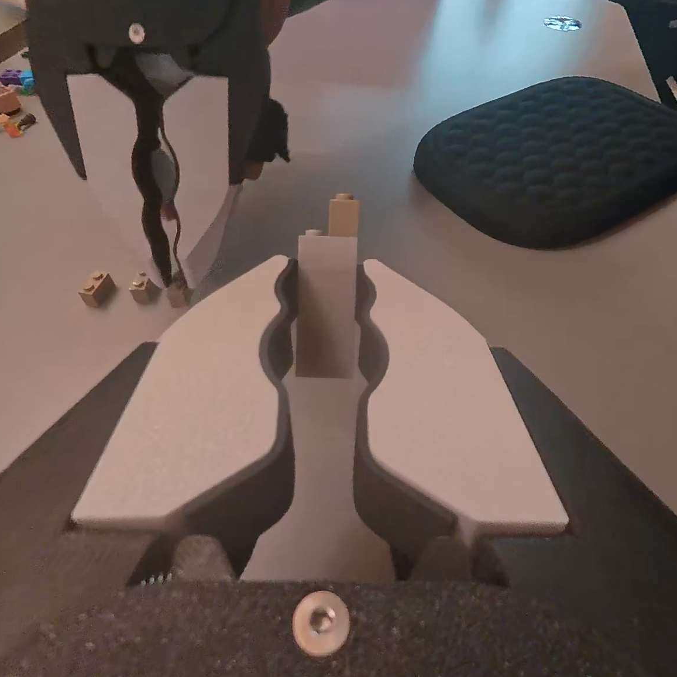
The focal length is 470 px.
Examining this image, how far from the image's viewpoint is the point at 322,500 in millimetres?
184

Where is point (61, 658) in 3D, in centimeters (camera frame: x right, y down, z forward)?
(-2.7, 3.1, 4.8)

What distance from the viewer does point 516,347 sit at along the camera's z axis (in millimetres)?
223

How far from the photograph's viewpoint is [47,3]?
16.0 cm

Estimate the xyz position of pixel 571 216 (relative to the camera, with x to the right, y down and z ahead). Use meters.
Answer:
(0.125, -0.066, 0.251)

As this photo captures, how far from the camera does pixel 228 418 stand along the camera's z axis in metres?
0.078

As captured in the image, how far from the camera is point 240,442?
75mm

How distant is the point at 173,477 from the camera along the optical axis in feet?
0.226

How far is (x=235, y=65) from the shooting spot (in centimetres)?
17.0

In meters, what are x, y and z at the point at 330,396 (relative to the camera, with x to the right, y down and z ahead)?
(-0.004, 0.025, 0.209)

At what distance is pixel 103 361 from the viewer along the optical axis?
22.0 centimetres

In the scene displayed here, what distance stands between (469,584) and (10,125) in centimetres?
41.7

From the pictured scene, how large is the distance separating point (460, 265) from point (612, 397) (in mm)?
95

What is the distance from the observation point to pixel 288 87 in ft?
1.235
